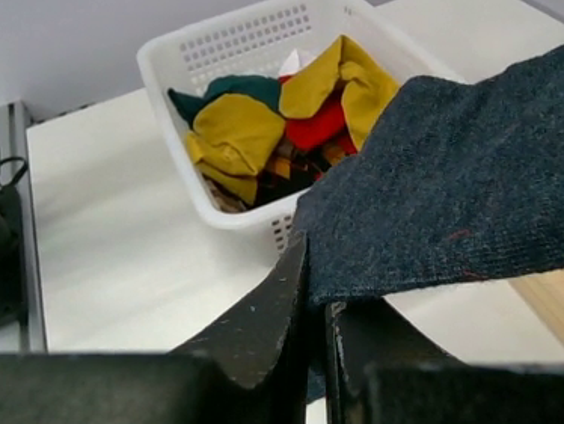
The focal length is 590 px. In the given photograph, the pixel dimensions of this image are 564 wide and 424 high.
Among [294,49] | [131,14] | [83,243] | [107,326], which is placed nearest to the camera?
[107,326]

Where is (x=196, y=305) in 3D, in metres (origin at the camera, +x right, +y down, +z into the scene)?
(-0.074, 0.081, 0.537)

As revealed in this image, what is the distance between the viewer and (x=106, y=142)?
0.74 m

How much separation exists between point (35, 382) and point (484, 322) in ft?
1.54

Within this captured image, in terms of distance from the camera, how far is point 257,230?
0.47 metres

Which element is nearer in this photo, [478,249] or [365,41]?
[478,249]

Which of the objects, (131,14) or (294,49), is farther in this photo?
(131,14)

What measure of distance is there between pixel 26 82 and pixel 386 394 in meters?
0.90

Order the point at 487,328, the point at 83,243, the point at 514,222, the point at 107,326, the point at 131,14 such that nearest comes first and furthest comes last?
the point at 514,222
the point at 487,328
the point at 107,326
the point at 83,243
the point at 131,14

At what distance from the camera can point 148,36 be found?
33.74 inches

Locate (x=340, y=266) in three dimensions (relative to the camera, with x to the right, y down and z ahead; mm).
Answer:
(12, 10, 116)

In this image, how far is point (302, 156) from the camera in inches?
23.29

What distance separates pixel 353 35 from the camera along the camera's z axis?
0.68 m

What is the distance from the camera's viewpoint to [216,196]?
20.60 inches

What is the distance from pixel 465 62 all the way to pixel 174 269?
1.443 feet

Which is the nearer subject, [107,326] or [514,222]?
[514,222]

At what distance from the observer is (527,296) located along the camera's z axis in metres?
0.46

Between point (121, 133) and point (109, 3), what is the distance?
0.653ft

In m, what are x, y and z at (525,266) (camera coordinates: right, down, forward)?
(0.034, 0.007, 0.080)

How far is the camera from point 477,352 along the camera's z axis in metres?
0.45

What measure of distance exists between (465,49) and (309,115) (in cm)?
29.3

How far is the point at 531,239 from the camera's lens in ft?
0.26

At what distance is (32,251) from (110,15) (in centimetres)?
36.7
